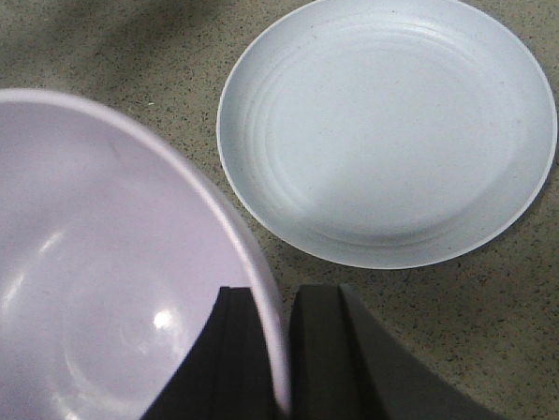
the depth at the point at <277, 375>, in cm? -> 8.3 cm from the camera.
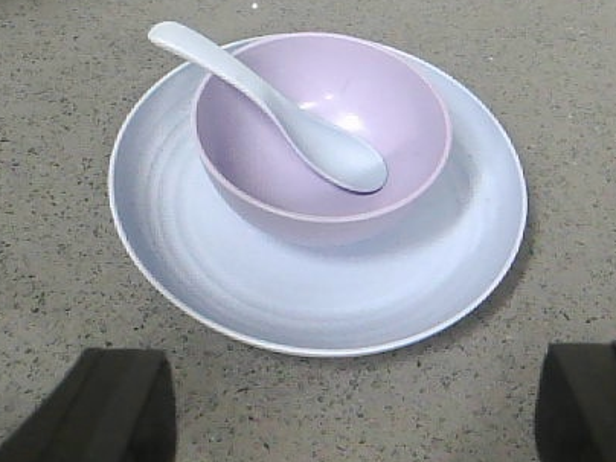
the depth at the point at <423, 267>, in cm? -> 40.2 cm from the camera.
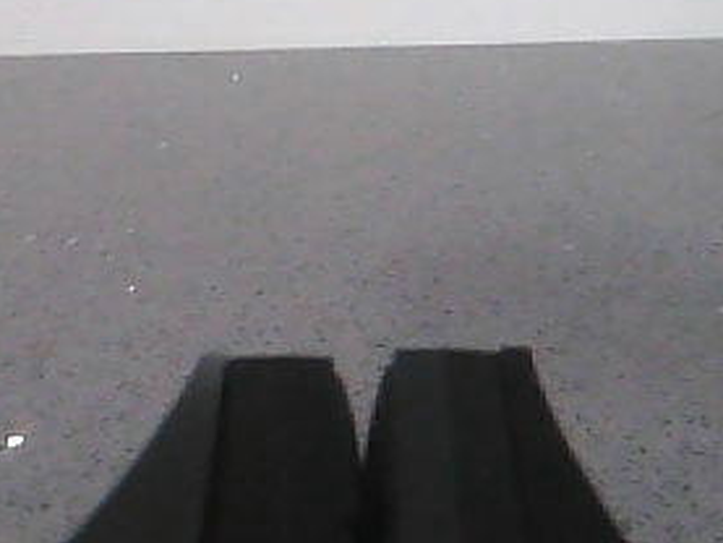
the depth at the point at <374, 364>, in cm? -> 38.8 cm from the camera.
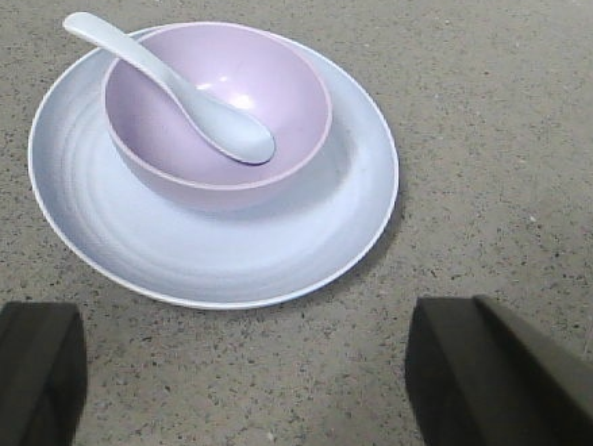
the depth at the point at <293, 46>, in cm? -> 47.4 cm from the camera.
